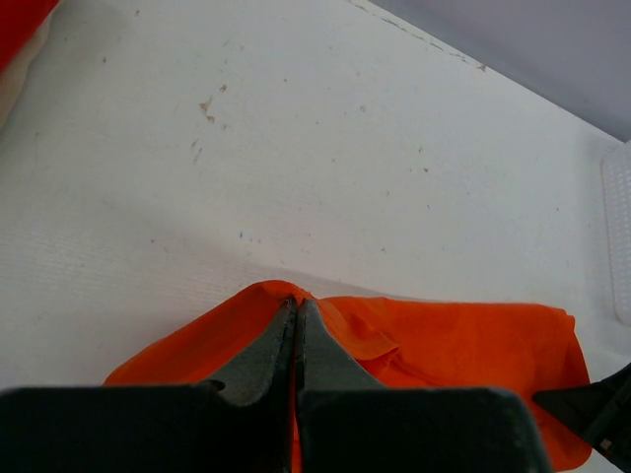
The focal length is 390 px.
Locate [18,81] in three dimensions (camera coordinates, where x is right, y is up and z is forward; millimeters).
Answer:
(-225, 117, 281)

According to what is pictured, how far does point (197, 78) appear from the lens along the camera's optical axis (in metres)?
0.374

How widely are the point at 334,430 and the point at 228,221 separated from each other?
13.45 inches

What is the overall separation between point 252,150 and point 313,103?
3.71 inches

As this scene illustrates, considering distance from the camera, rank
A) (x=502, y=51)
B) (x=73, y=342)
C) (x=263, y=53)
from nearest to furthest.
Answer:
(x=73, y=342) < (x=263, y=53) < (x=502, y=51)

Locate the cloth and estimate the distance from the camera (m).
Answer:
[444, 345], 0.420 m

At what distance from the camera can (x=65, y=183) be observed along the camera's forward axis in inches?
12.18

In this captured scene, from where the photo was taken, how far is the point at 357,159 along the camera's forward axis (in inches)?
17.13

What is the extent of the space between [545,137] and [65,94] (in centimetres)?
62.8

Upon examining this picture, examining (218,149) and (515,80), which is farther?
(515,80)

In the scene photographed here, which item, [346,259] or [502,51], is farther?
[502,51]

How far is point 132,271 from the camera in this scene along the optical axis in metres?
0.318

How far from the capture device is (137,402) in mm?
33

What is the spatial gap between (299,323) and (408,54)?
19.18 inches

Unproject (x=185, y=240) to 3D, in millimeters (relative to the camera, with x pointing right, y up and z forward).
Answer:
(-121, -1, 340)

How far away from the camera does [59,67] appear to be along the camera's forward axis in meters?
0.324

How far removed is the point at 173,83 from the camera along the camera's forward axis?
36.3 centimetres

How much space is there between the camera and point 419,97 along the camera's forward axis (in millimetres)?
496
